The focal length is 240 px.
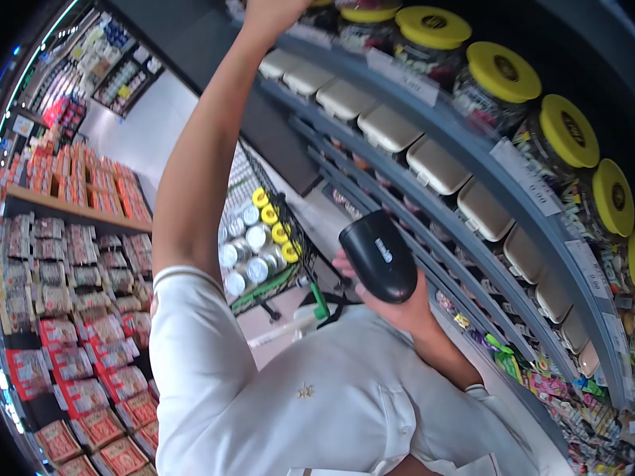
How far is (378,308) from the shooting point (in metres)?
0.261

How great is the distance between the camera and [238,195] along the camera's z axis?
122.9cm

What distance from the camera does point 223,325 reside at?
203mm

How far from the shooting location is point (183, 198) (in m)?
0.208

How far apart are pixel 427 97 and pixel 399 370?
0.333 meters

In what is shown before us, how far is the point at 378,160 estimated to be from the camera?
0.469m

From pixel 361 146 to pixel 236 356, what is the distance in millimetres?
446

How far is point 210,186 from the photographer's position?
227 millimetres

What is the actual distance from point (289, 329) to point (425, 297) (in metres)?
0.425

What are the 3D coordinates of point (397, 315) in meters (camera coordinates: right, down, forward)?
(0.091, 0.089, 0.258)

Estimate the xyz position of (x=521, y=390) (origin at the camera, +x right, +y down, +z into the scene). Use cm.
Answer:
(126.9, 95.7, 88.3)

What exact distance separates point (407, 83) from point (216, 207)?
0.845ft

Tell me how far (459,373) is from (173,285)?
41.7cm

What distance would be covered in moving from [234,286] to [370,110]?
30.34 inches

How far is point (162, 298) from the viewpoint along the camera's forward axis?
0.570ft

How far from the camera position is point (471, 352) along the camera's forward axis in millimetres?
1281

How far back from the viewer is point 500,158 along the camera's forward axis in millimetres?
195

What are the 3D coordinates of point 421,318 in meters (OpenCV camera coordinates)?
(0.129, 0.100, 0.274)
